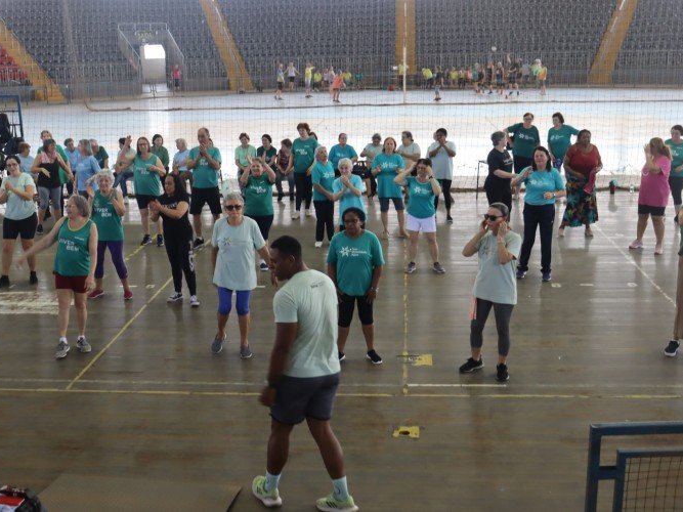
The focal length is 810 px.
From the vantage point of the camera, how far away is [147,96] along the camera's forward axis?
116 ft

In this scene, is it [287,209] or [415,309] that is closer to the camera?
[415,309]

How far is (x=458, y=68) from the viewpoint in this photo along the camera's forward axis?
122ft

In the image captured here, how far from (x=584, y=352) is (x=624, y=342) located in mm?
540

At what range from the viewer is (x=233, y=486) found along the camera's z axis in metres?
5.41

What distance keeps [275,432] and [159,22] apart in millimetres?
36891

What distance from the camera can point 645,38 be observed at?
37.4 meters

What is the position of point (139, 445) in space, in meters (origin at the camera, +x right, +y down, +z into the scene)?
(-1.52, 1.43, 6.04)

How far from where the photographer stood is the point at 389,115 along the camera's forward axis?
27.8 metres

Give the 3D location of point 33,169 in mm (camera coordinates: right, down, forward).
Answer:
(-4748, -1333, 12362)

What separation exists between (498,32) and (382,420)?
111ft

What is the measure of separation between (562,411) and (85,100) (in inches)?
1163

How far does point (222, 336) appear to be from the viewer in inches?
313

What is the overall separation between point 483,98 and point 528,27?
5898mm

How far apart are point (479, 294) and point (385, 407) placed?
1.30 metres

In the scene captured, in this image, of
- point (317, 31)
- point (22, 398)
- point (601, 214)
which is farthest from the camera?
point (317, 31)

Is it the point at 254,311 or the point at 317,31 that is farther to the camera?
the point at 317,31

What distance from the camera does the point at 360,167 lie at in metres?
15.2

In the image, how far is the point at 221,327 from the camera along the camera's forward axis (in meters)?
7.89

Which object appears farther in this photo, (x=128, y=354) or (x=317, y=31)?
(x=317, y=31)

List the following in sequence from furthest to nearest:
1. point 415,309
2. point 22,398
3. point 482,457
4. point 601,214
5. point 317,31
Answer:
point 317,31
point 601,214
point 415,309
point 22,398
point 482,457

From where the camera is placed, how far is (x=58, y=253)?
25.4 ft

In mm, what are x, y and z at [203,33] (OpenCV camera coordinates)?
(-6597, -10628, 38408)
